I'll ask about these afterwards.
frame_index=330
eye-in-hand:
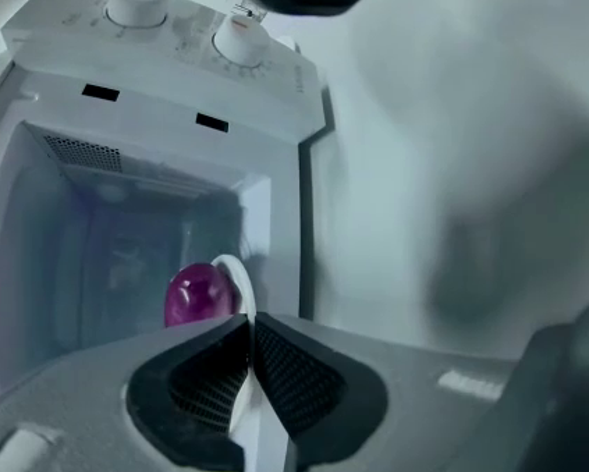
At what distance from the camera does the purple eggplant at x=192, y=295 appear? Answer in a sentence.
The purple eggplant at x=192, y=295 appears at a camera distance of 128 mm.
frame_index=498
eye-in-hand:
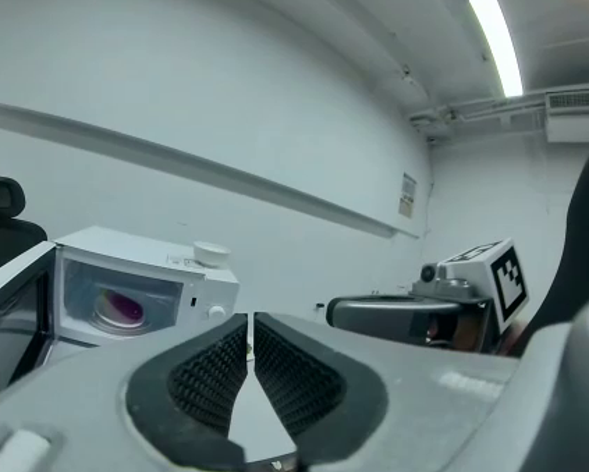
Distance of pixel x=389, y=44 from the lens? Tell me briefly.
The camera sees pixel x=389, y=44 at a depth of 1636 mm.
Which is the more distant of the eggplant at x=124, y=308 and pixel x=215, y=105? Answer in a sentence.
In terms of distance to the camera, between the eggplant at x=124, y=308 and pixel x=215, y=105 the larger belongs to pixel x=215, y=105.
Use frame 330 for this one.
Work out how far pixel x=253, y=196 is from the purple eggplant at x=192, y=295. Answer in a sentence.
A string stretched from pixel x=253, y=196 to the purple eggplant at x=192, y=295 would measure 98 mm.
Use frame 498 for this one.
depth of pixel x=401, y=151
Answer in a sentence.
By my estimate, pixel x=401, y=151 is 2708 mm from the camera.
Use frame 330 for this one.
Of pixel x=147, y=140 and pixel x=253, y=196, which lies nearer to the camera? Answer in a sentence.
Of pixel x=253, y=196 and pixel x=147, y=140, the one nearer the lens is pixel x=147, y=140.
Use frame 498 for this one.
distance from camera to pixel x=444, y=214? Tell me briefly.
The range from the camera to pixel x=444, y=214 is 3207 mm.
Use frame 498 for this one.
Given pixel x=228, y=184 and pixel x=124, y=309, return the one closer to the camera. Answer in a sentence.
Between pixel x=228, y=184 and pixel x=124, y=309, the one that comes first in depth is pixel x=124, y=309.
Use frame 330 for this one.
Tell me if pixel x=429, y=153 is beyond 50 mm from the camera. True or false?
True.
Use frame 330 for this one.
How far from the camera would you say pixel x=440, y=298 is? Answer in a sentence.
Seen from the camera, pixel x=440, y=298 lies at a depth of 113 mm.
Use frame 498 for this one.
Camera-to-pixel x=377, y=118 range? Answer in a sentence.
The distance from the camera to pixel x=377, y=118 comes out to 2307 mm.
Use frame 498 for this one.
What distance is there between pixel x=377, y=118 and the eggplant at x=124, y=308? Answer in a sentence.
Between pixel x=377, y=118 and the eggplant at x=124, y=308, the distance is 2878 mm.
